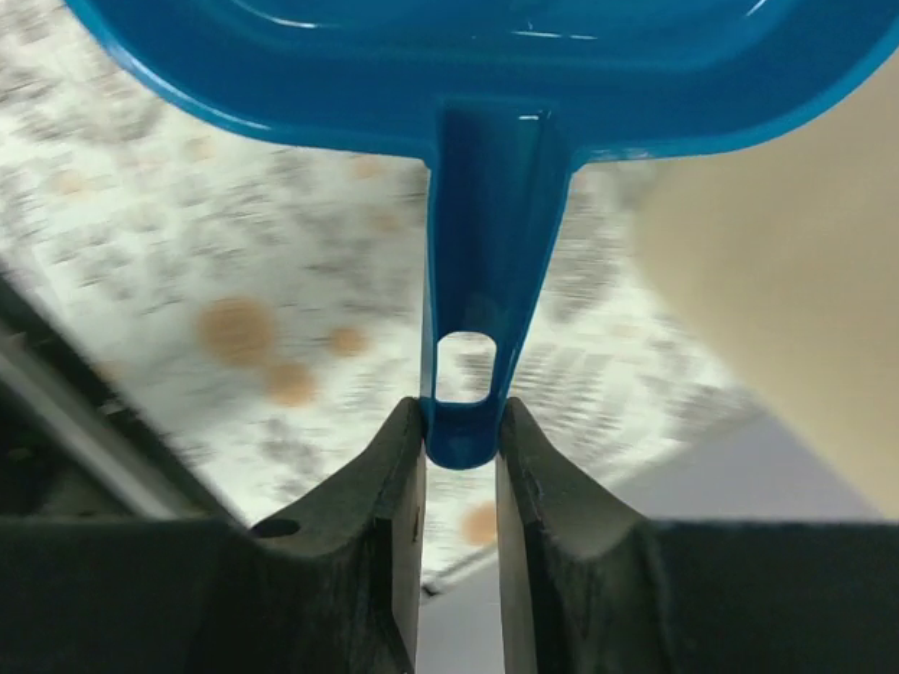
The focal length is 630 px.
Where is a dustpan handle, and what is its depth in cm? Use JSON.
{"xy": [502, 168], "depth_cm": 9.5}
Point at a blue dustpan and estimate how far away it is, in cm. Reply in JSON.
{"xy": [507, 81], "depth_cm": 9.3}
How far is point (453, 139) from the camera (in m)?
0.091
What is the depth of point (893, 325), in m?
0.185
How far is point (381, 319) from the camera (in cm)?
32.9
